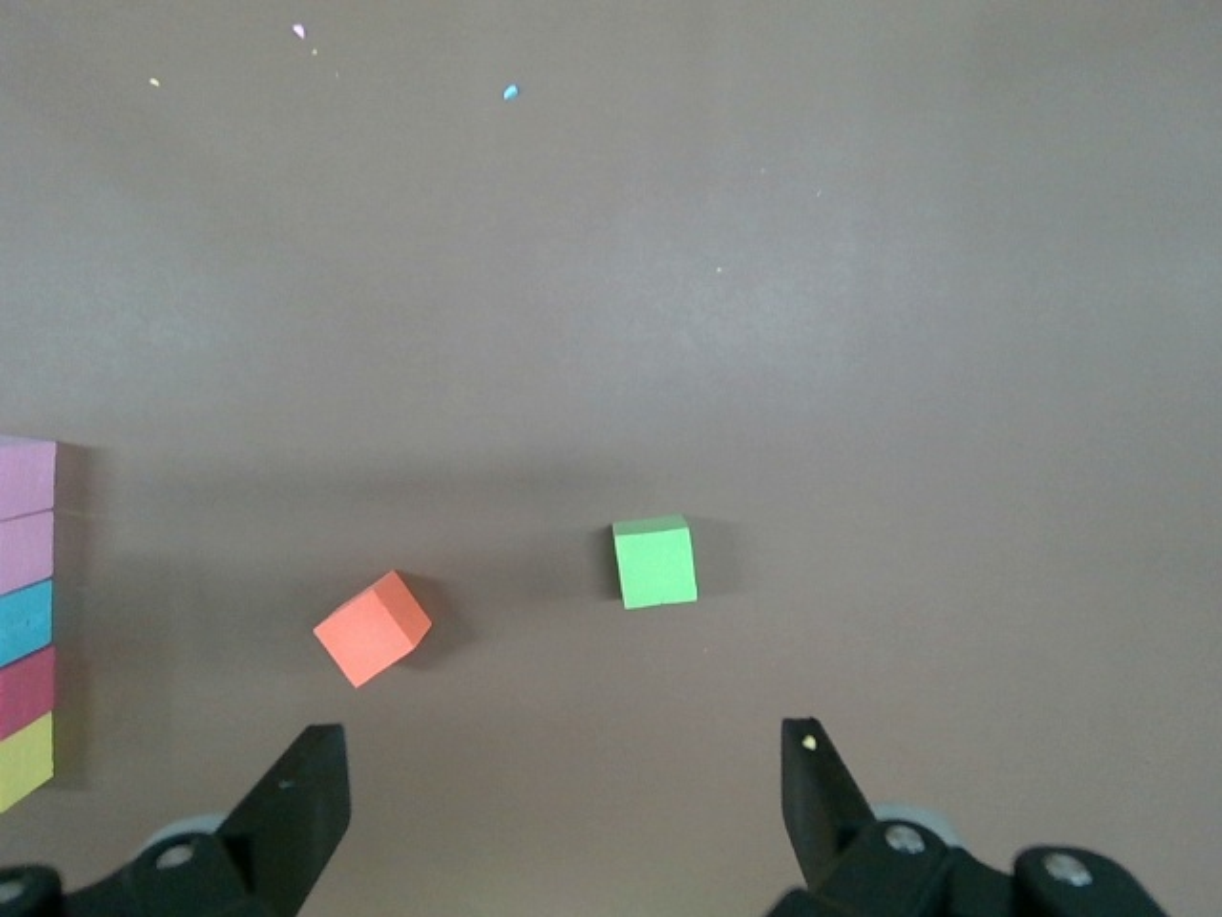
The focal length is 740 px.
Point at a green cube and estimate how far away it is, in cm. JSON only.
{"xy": [655, 562], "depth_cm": 57.8}
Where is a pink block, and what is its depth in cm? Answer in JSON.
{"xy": [27, 539], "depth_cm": 60.8}
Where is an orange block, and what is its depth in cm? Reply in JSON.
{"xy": [375, 629], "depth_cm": 59.3}
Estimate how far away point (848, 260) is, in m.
0.607
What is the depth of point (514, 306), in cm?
61.3
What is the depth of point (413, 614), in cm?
62.7
